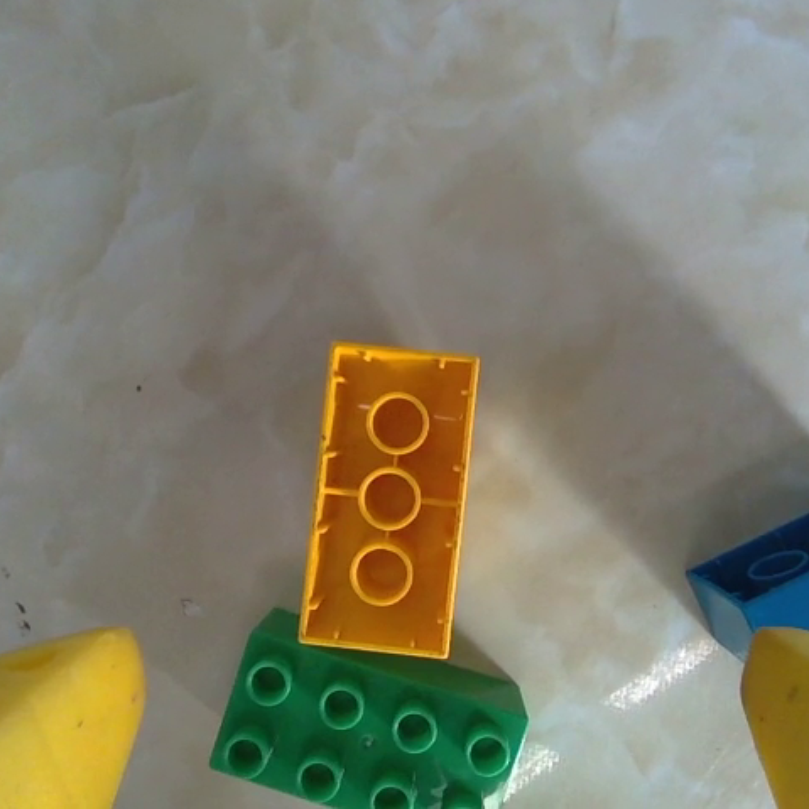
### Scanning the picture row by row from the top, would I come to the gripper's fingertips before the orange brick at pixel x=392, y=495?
No.

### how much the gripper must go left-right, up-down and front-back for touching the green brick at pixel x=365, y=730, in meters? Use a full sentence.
To land the fingertips on the green brick at pixel x=365, y=730, translate the gripper 0.017 meters left, 0.050 meters down and 0.028 meters forward.

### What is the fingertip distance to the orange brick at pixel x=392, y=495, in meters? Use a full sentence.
The orange brick at pixel x=392, y=495 lies roughly 0.054 meters from the fingertips.

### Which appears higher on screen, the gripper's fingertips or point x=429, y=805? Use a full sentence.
The gripper's fingertips are higher in the shot.

